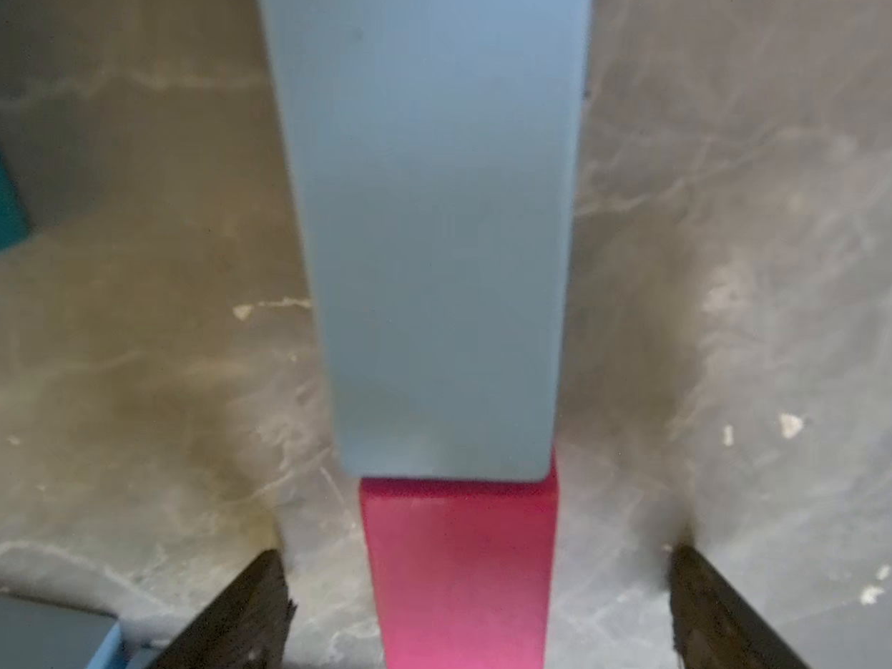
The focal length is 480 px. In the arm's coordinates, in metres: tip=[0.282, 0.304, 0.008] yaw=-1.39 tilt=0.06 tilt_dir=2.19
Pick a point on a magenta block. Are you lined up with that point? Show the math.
Magenta block: pixel (462, 540)
Spot straight below the gripper: (461, 575)
Offset right in the picture ≈ 0.001 m
Offset up in the picture ≈ 0.027 m
Picture right, in the arm's axes = (cos(yaw), sin(yaw)) = (cos(-1.39), sin(-1.39)) = (0.180, -0.984)
Picture up, in the arm's axes = (-sin(yaw), cos(yaw)) = (0.984, 0.180)
Move = offset right × picture right + offset up × picture up = 0.001 × (0.180, -0.984) + 0.027 × (0.984, 0.180) = (0.027, 0.004) m
Goal = tip + move = (0.282, 0.304) + (0.027, 0.004) = (0.309, 0.308) m
Distance to move = √(0.027² + 0.004²) = 0.027 m
Lined up (within 0.02 m)? 0.027 ≥ 0.02, so no
